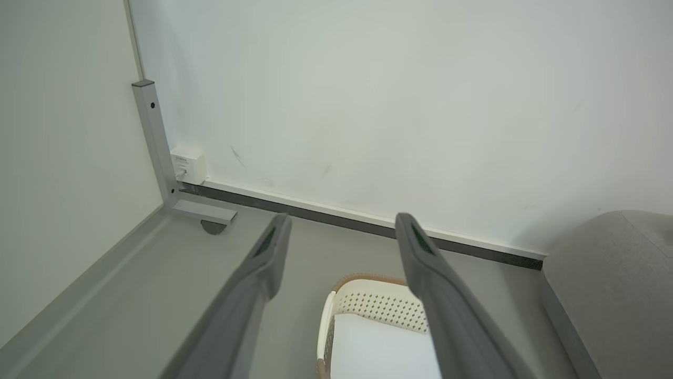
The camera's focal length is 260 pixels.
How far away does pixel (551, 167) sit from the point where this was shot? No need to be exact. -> approximately 63 centimetres
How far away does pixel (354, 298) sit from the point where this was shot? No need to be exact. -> approximately 53 centimetres
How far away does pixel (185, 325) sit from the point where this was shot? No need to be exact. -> approximately 52 centimetres
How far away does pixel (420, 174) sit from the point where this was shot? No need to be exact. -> approximately 70 centimetres
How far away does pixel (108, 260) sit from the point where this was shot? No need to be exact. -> approximately 53 centimetres
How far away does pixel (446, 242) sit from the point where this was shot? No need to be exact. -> approximately 81 centimetres
